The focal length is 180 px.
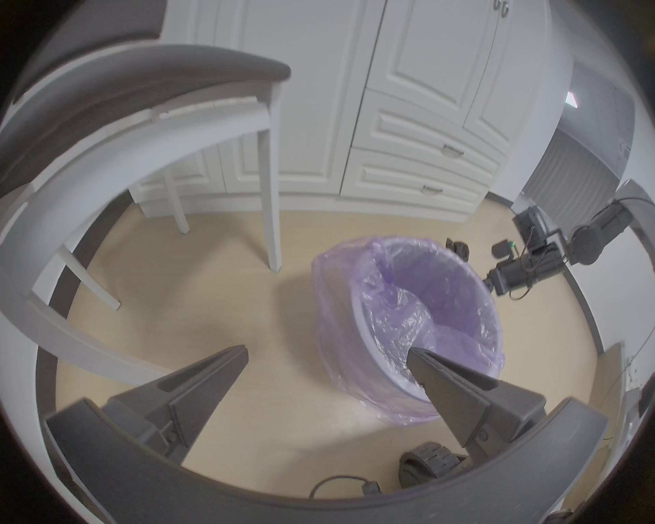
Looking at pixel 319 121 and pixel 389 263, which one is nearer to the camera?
pixel 389 263

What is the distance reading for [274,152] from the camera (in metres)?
0.25

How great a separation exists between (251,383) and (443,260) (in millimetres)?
426

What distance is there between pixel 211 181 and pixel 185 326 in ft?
1.47

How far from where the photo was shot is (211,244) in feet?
1.62

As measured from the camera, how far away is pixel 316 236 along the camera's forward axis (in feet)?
1.93

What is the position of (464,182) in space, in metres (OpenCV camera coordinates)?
(0.622, -0.363, 0.636)

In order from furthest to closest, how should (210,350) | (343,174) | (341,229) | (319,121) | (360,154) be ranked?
(341,229)
(343,174)
(360,154)
(319,121)
(210,350)

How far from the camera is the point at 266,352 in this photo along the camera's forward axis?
337 millimetres

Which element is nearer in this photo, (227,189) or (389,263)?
(389,263)

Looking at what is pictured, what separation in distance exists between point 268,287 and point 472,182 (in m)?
0.96

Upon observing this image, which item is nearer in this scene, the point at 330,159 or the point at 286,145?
the point at 286,145

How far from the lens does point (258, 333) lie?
1.176ft

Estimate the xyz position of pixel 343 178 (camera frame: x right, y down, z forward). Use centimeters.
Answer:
(5.5, -29.2, 57.6)

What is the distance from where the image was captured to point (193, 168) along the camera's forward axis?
437mm

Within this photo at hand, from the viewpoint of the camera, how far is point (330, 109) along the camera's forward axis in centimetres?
39.4

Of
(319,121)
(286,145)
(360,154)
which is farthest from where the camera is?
(360,154)

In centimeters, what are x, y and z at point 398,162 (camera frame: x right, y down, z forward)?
(25.4, -35.4, 54.9)

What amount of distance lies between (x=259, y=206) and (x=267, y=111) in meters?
0.47

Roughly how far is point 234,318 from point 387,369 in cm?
35.1

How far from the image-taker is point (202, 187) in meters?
0.49

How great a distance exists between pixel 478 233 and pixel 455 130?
67.3 cm

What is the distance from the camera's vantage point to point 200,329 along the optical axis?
0.34 meters
